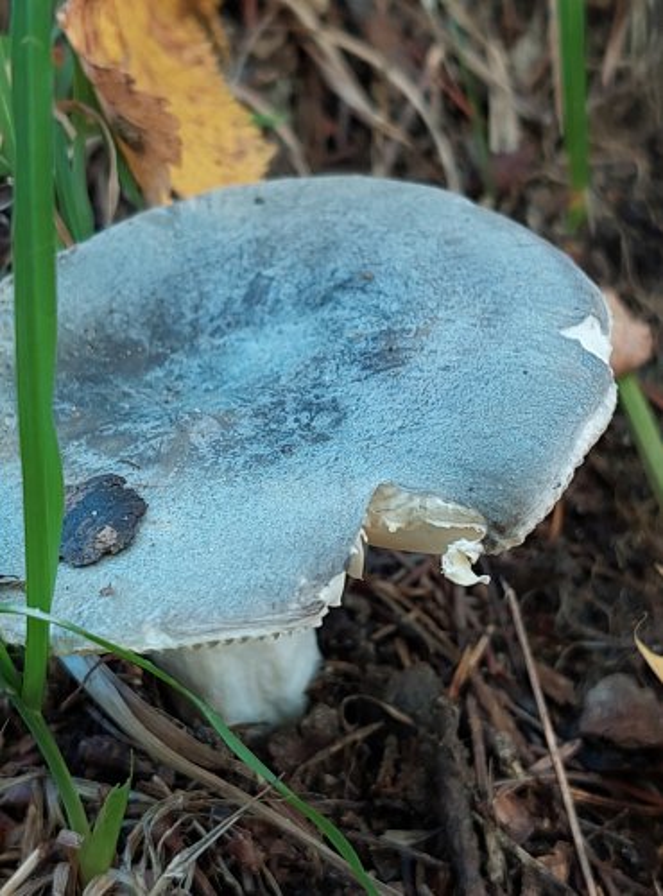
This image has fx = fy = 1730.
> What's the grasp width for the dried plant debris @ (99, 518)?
1.2 centimetres.
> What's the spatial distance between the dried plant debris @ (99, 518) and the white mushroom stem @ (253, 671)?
5.0 centimetres.
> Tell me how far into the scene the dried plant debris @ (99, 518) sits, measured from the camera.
21.5 centimetres.
